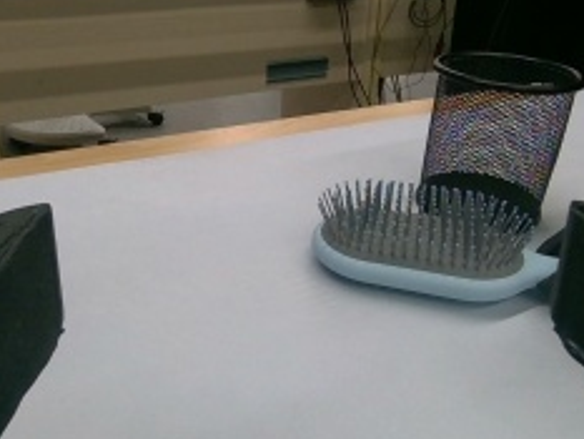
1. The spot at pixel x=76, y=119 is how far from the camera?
1.93 meters
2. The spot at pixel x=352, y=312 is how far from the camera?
0.28 meters
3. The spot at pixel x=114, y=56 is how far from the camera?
1.38 meters
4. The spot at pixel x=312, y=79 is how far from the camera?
1.69 meters
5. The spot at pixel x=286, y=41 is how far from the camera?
1.58 meters
